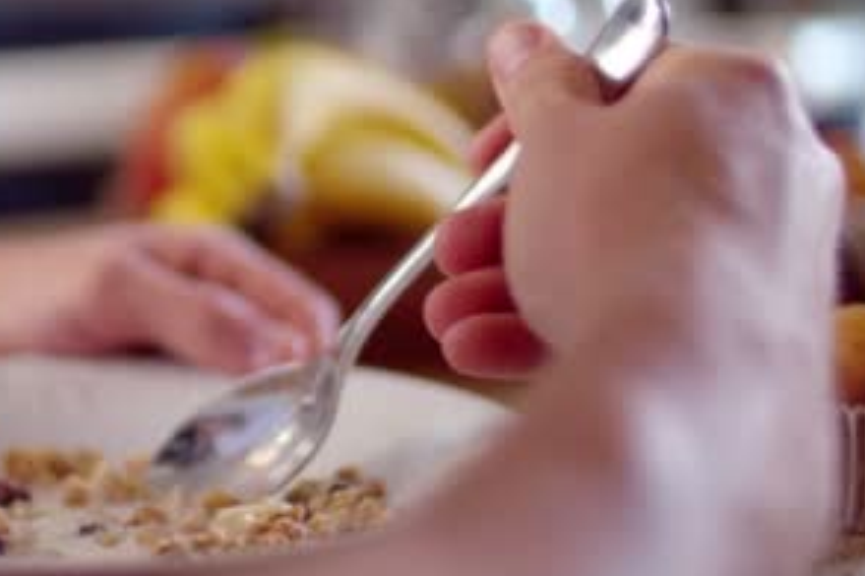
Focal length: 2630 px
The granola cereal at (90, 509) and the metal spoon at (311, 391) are 0.072 meters apart.
